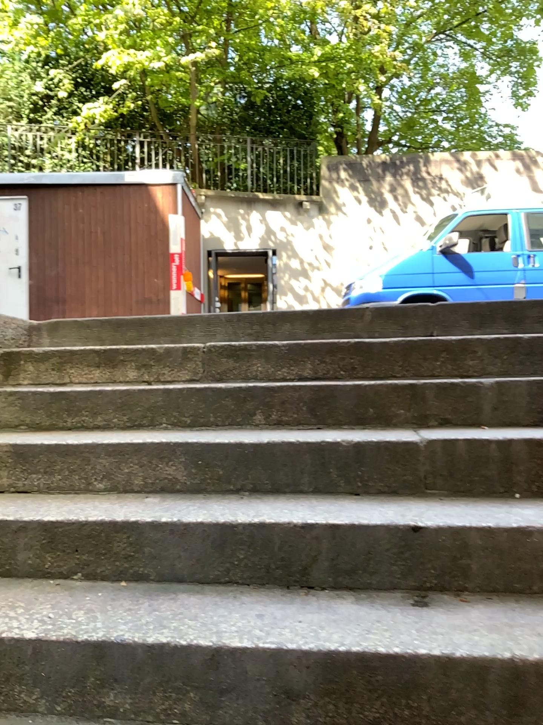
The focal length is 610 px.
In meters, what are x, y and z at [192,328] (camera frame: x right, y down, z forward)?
(-0.37, -0.15, 2.80)

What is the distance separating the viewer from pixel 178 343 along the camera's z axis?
8.78 feet

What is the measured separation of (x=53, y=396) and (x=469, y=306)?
1.79 m

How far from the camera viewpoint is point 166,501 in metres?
1.79

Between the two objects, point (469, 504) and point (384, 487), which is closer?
point (469, 504)

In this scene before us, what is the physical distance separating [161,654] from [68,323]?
1.97 meters

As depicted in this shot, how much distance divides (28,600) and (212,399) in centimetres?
99

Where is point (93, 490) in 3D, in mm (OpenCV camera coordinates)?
(-573, 413, 1937)

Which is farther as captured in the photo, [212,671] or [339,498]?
[339,498]

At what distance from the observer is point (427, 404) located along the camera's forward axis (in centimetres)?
213

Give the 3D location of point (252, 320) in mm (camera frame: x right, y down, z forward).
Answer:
(-98, -189, 2842)

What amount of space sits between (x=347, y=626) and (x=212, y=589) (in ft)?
1.30

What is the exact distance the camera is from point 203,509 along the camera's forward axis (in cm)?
172

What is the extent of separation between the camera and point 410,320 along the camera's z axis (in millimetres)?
2693

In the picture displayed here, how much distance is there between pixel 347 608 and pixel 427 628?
19cm

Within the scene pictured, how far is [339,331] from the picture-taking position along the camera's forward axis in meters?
2.74

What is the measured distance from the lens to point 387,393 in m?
2.17

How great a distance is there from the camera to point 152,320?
2.87 meters

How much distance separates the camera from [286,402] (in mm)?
2230

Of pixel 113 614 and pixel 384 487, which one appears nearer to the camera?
pixel 113 614

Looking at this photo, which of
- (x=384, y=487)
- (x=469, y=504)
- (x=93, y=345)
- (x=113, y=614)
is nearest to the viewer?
(x=113, y=614)

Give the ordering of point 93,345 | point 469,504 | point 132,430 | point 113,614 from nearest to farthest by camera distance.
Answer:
point 113,614, point 469,504, point 132,430, point 93,345

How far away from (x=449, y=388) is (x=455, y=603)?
889 millimetres
